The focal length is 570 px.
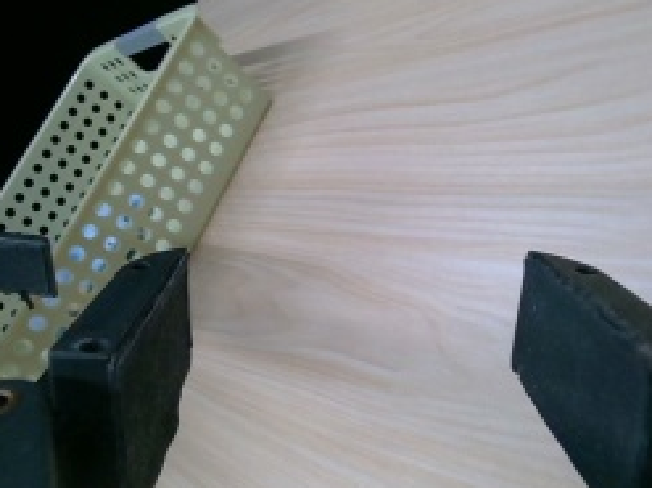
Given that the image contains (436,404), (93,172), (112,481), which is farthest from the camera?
(93,172)

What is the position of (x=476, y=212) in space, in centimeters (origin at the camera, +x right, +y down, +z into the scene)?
(6.3, -1.3, 24.6)

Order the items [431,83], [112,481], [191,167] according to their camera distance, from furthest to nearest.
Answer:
[191,167]
[431,83]
[112,481]

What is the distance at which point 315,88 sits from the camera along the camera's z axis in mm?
383

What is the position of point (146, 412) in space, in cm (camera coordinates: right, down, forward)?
(-2.4, 2.3, 7.5)

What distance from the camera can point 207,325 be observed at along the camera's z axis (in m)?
0.333

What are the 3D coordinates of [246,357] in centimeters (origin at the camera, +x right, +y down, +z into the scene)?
(-4.2, 5.9, 29.6)

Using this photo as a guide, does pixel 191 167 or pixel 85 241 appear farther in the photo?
pixel 191 167

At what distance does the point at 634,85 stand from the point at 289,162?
0.645 feet

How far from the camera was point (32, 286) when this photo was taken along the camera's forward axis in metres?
0.222

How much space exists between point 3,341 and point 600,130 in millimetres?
308

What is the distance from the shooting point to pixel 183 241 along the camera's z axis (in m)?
0.377

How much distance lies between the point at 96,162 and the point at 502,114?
39.1 centimetres

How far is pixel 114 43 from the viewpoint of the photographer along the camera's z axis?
1.532 feet

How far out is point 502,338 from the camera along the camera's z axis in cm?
21.1

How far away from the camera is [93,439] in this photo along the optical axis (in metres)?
0.067

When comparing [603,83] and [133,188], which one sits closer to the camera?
[603,83]

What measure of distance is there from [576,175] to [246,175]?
0.223 metres

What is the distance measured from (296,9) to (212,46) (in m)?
0.120

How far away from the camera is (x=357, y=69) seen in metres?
0.361

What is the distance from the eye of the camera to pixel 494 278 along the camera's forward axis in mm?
225

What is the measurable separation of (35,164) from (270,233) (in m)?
0.278

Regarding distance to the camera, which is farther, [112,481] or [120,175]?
[120,175]
